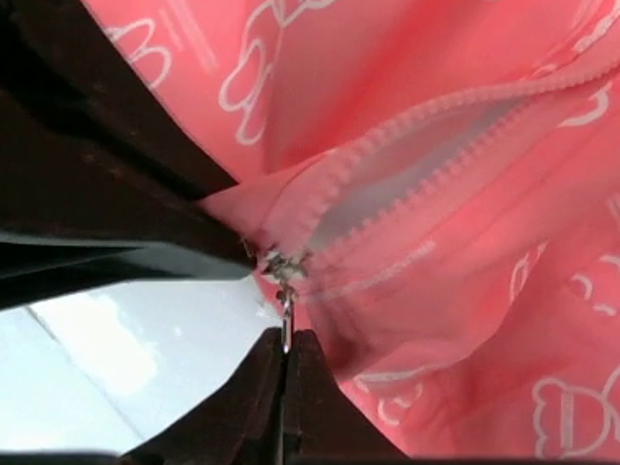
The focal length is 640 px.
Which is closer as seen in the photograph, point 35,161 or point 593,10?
point 35,161

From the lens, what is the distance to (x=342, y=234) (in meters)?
0.143

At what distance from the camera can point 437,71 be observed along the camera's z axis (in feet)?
0.633

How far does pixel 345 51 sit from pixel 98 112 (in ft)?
0.359

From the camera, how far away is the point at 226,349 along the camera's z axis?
312mm

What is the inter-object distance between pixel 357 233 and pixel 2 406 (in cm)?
35.1

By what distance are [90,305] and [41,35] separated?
10.89 inches

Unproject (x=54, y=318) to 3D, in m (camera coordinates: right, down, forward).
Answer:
(-0.143, 0.048, 0.359)

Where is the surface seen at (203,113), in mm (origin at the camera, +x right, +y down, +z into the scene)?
(-34, -38, 210)

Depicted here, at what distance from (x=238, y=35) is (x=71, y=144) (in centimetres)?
12.6

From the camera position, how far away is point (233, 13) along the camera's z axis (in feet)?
0.695

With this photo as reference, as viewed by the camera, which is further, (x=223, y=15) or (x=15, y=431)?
(x=15, y=431)

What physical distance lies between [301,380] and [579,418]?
16.8 centimetres

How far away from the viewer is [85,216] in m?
0.096

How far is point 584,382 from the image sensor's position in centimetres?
23.5

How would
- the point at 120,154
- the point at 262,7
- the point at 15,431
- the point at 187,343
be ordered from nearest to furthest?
1. the point at 120,154
2. the point at 262,7
3. the point at 187,343
4. the point at 15,431

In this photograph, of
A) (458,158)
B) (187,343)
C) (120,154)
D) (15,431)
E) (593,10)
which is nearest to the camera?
(120,154)

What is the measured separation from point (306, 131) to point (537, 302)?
112 mm

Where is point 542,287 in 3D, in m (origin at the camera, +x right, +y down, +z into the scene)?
(0.087, 0.021, 0.239)

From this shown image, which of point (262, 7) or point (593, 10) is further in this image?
point (262, 7)

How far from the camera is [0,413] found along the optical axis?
406 mm

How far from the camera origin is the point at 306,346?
5.01 inches

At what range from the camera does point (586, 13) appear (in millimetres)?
175
